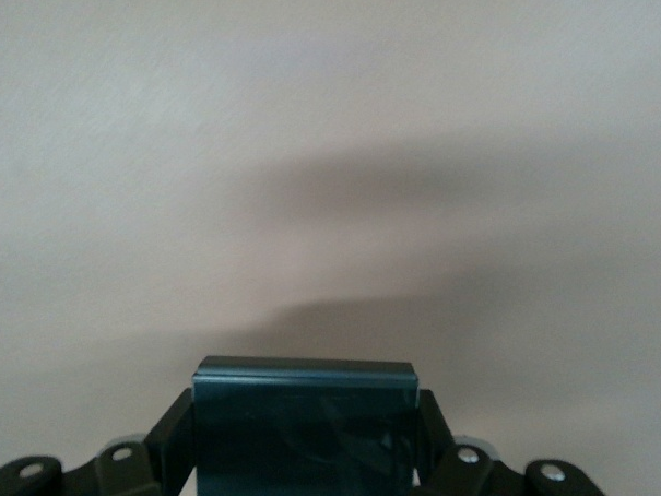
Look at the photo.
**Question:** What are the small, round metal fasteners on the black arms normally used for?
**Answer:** They are used to hold parts together.

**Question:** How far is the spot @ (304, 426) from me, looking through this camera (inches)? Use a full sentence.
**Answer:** The distance between the lens and the spot @ (304, 426) is 5.4 inches.

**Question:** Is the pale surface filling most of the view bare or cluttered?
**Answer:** Bare

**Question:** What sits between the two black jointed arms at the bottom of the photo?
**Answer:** A dark, glossy rectangular block

